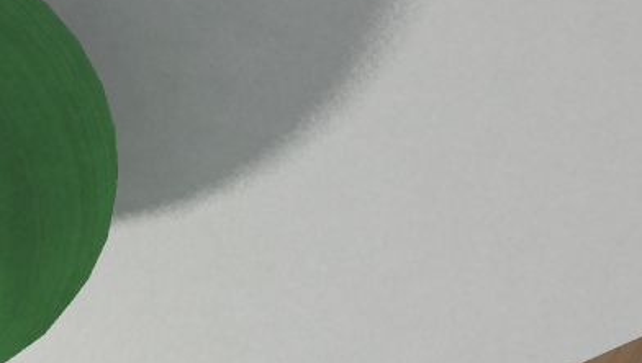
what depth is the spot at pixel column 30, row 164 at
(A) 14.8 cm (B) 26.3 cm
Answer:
(A)
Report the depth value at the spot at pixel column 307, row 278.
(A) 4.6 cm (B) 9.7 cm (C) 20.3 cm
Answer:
(C)
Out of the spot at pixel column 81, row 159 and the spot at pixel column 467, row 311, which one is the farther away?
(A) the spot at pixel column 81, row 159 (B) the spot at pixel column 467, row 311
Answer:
(B)
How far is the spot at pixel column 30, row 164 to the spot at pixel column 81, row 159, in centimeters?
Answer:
1.0 cm.
